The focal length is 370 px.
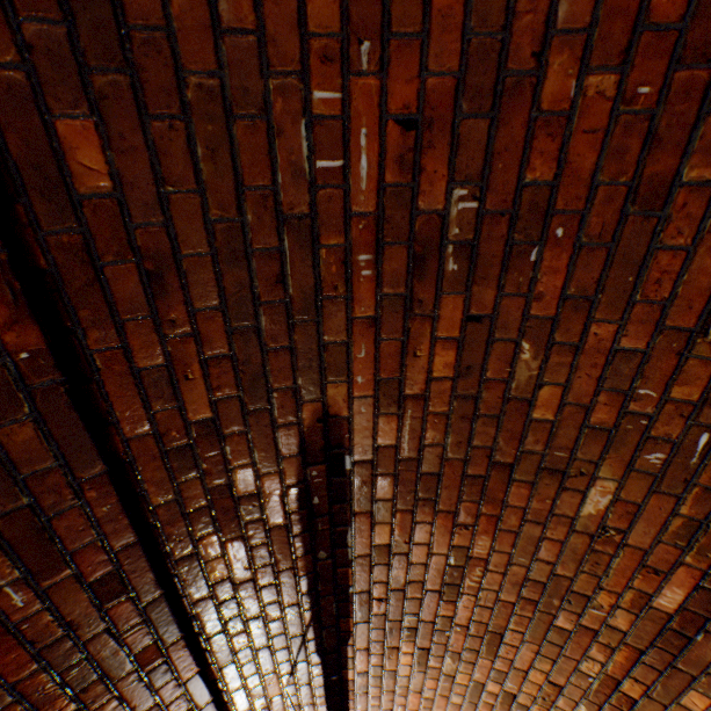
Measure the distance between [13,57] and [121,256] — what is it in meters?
0.41

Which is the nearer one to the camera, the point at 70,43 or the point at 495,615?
the point at 70,43

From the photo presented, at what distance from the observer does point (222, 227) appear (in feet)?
3.21

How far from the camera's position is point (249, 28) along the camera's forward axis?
796 millimetres

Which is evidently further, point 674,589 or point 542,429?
point 674,589

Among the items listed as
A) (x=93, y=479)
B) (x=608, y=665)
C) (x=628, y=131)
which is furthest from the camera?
(x=608, y=665)

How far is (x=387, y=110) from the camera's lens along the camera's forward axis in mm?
913

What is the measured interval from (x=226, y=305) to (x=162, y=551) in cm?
103

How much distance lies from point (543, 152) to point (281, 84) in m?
0.67

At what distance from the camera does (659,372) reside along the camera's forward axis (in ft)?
3.86

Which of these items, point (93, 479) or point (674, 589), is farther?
point (674, 589)

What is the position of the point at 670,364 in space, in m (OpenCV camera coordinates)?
(0.97, 0.03, 1.16)

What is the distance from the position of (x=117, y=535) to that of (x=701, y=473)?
1.92 metres

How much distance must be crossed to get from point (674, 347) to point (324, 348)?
1.07m

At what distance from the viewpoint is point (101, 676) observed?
1.34 m

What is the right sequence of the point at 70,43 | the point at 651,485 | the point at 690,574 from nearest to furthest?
the point at 70,43, the point at 651,485, the point at 690,574

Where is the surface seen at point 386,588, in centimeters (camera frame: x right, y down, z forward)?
(16, 123, 198)

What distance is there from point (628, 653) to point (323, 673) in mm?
1706

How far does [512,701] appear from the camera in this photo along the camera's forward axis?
7.88 ft

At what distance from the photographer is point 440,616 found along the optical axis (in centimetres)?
210

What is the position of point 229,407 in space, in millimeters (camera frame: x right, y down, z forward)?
(-427, 175, 1247)

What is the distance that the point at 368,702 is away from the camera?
270 cm

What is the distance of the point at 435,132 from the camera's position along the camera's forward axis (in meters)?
0.94
